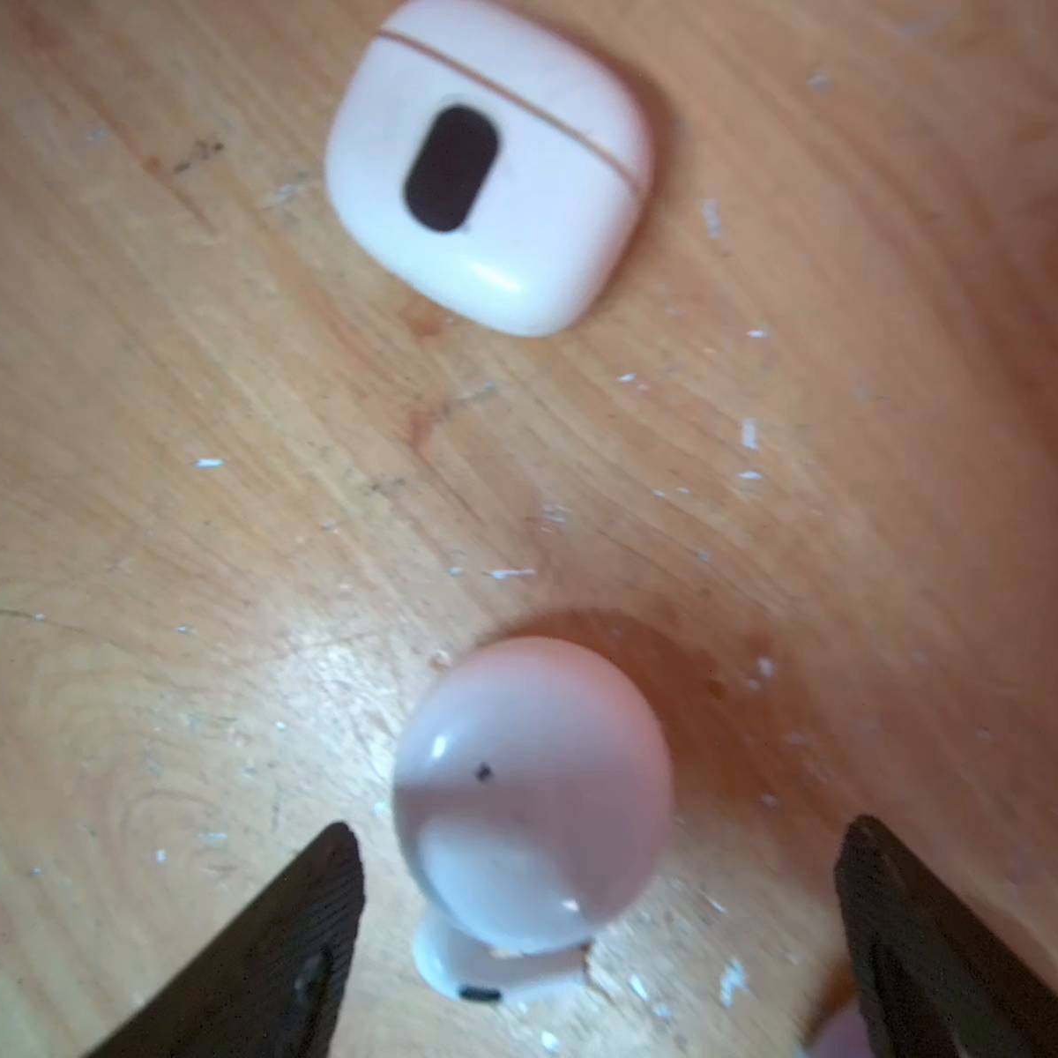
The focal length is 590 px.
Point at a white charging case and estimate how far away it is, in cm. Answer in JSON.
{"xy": [490, 141], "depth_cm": 9.5}
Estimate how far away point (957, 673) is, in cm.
11.2
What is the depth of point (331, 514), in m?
0.121
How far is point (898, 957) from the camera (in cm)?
7.9
